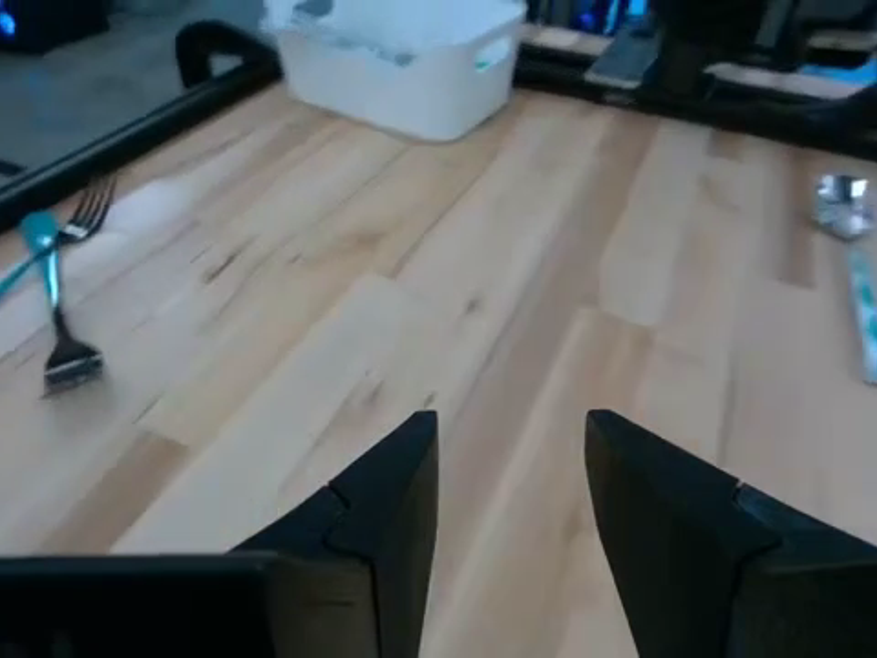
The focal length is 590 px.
Is the gripper going to be short of the fork located at column 55, row 293 even after moving 4 inches in the direction it points? Answer yes or no.
Answer: yes
On which side, left or right, of the fingers is the fork located at column 55, row 293? Tell me briefly.
Answer: Going by the photo, left.
